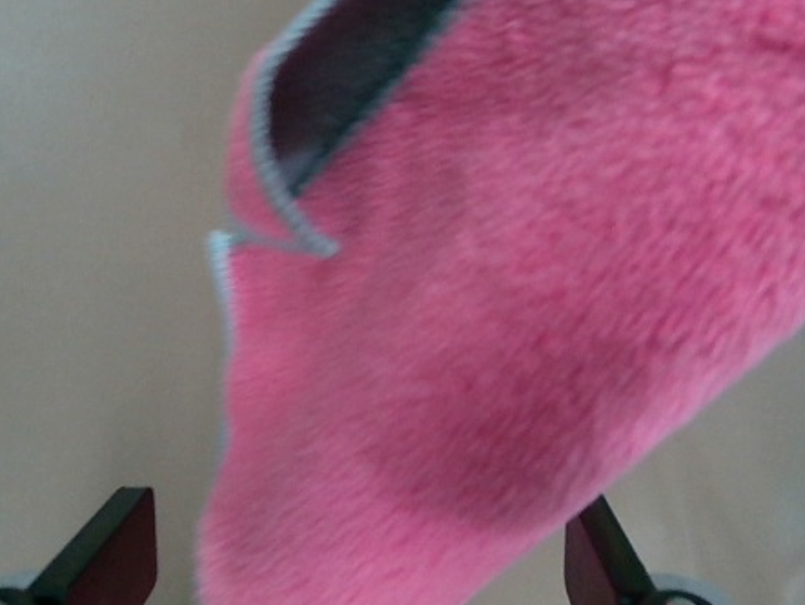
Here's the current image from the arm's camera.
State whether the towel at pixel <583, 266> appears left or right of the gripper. Right.
